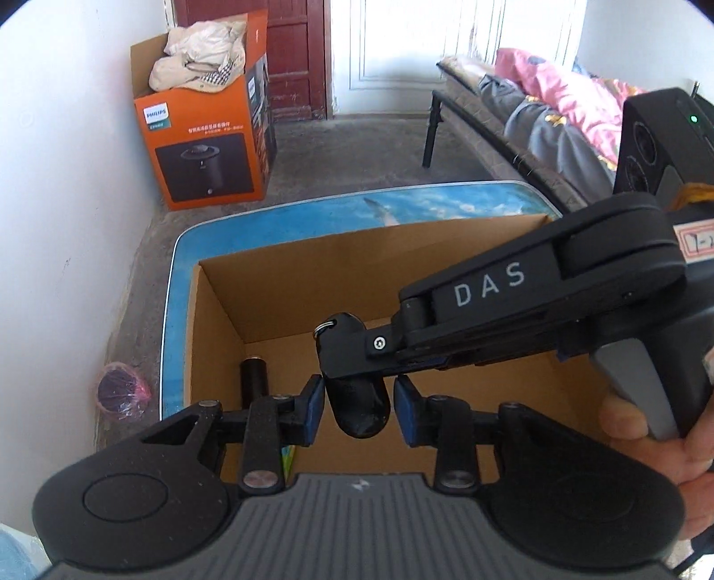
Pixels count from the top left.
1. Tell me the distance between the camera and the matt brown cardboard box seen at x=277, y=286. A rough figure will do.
The matt brown cardboard box seen at x=277, y=286 sits 0.27 m from the camera.
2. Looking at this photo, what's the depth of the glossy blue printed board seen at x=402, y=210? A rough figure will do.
The glossy blue printed board seen at x=402, y=210 has a depth from the camera of 0.46 m.
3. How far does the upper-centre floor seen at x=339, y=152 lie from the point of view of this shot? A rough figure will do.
The depth of the upper-centre floor seen at x=339, y=152 is 1.51 m.
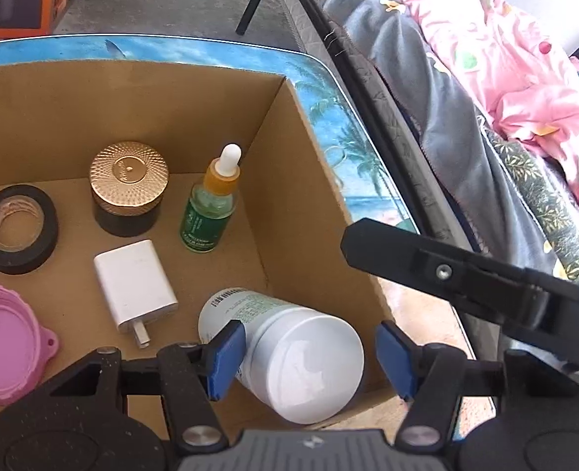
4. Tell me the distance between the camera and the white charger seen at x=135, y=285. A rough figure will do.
The white charger seen at x=135, y=285 sits 0.22 m from the camera.
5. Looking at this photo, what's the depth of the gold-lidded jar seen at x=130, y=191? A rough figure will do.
The gold-lidded jar seen at x=130, y=191 has a depth from the camera of 0.23 m.
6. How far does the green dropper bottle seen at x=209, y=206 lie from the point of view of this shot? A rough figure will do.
The depth of the green dropper bottle seen at x=209, y=206 is 0.24 m.
